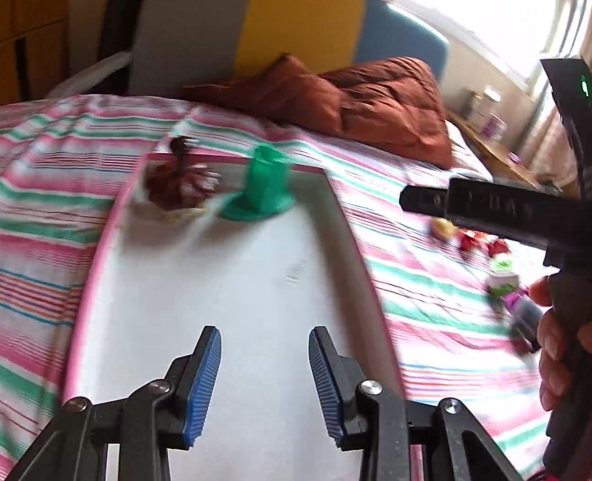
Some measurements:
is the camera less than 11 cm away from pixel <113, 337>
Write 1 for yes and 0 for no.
0
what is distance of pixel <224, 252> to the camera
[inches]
8.5 in
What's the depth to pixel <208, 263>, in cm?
20.4 cm
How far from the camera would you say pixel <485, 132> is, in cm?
110.5 cm
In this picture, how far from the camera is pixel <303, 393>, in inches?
6.2 in
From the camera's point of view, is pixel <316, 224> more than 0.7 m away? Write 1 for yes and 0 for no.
0
